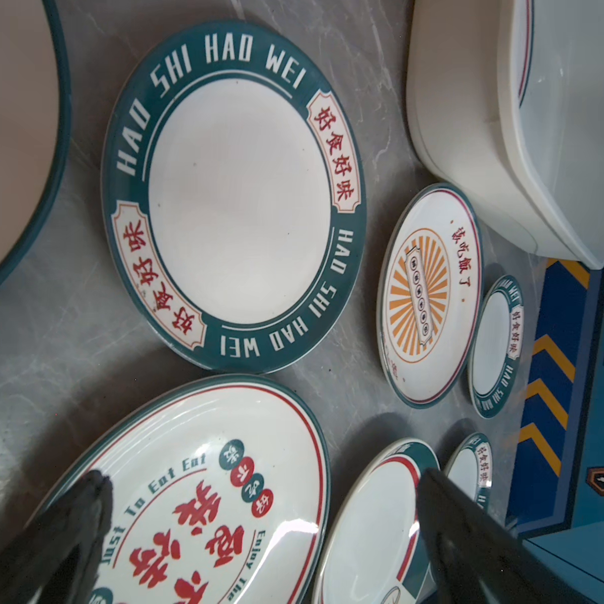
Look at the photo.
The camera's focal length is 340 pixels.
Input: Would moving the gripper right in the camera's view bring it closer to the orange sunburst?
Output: yes
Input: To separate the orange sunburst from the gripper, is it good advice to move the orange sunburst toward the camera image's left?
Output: no
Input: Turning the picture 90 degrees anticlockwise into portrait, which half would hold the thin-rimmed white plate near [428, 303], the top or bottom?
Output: top
